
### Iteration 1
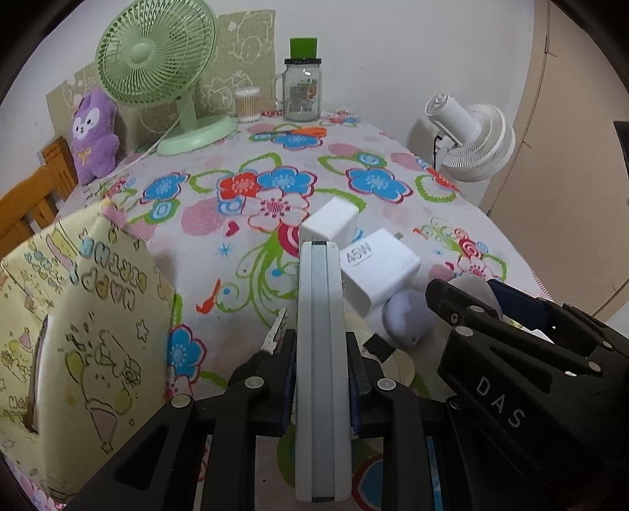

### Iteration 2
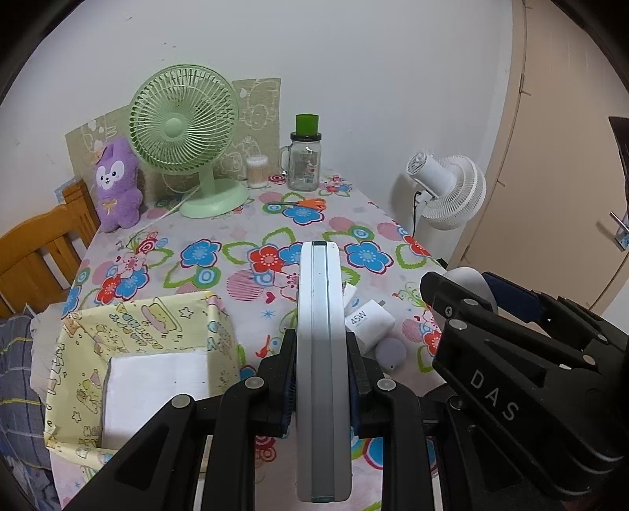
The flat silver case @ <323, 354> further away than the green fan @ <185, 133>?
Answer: nope
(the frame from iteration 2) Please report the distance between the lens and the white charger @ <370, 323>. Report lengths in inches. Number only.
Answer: 11
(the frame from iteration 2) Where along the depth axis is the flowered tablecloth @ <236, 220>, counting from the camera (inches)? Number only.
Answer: 18
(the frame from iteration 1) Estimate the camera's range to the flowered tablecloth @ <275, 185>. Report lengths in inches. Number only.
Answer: 10
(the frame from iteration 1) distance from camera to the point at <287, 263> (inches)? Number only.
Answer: 8
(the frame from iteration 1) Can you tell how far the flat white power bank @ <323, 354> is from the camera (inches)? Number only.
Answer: 4
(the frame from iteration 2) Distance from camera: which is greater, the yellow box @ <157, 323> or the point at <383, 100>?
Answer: point at <383, 100>
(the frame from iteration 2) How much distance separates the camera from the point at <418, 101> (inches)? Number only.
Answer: 24
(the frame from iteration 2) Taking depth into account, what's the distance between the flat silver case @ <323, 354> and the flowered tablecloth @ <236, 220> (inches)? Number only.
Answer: 17
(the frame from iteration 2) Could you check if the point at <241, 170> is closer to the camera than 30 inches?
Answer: yep
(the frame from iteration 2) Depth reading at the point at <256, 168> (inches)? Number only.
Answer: 21
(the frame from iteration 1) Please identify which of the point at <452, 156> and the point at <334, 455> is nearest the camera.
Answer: point at <334, 455>
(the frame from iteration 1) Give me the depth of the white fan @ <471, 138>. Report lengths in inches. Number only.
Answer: 20
